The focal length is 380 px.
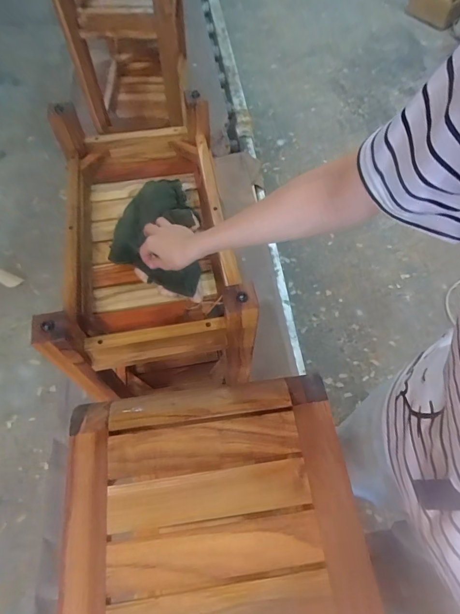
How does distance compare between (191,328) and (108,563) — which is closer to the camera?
(108,563)

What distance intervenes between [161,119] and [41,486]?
56.18 inches

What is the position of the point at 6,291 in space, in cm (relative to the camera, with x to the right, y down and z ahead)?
(-85.8, -5.8, 144.9)

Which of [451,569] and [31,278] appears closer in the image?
[451,569]

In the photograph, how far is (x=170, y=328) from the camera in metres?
0.582

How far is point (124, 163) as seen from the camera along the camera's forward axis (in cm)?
82.0

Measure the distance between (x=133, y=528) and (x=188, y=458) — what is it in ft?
0.280

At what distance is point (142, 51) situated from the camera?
156.7cm

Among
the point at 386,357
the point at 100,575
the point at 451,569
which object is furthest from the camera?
the point at 386,357

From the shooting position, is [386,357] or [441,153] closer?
[441,153]

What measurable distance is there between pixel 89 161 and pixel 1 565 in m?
1.127

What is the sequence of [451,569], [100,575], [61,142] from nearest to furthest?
[451,569], [100,575], [61,142]

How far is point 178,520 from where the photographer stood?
15.33 inches

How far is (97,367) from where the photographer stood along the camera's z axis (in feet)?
1.964

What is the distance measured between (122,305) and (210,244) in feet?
0.750

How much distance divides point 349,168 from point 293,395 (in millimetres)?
260

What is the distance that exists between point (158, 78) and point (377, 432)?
161.2 centimetres

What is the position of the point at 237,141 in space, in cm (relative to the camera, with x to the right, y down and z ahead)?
(3.0, -62.4, 142.9)

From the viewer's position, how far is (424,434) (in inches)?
14.18

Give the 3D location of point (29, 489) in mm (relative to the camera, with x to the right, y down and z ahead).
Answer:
(-621, 563, 1170)

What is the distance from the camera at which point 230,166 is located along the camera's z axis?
1322mm

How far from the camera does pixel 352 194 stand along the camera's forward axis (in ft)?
1.175

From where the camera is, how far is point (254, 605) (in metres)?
0.358
